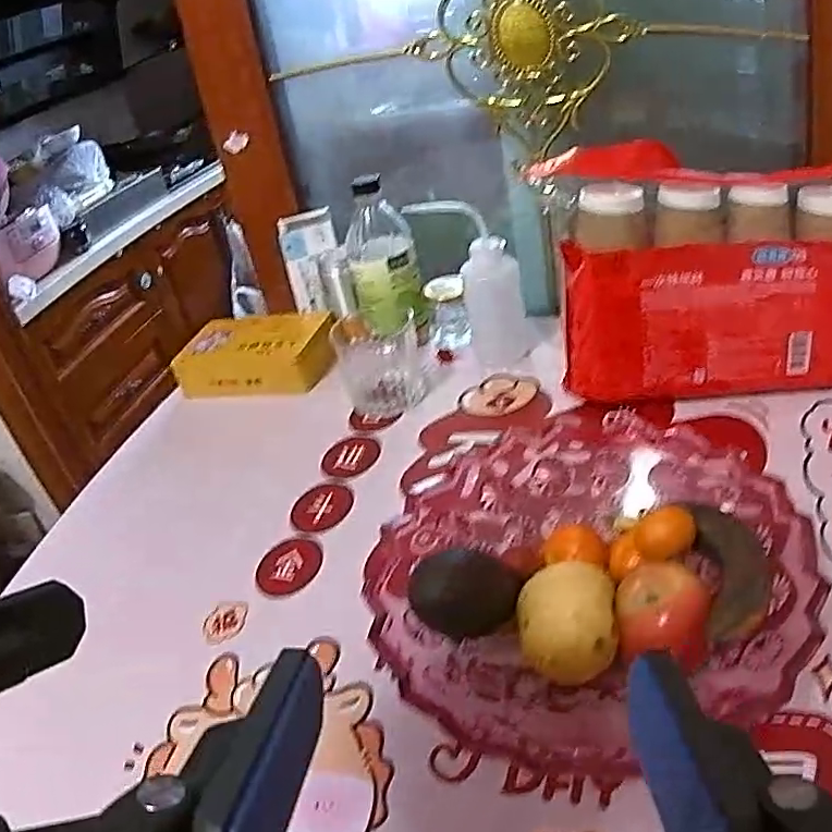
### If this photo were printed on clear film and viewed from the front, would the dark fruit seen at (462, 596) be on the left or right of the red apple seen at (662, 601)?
left

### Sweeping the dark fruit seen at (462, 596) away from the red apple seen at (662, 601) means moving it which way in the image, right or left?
left

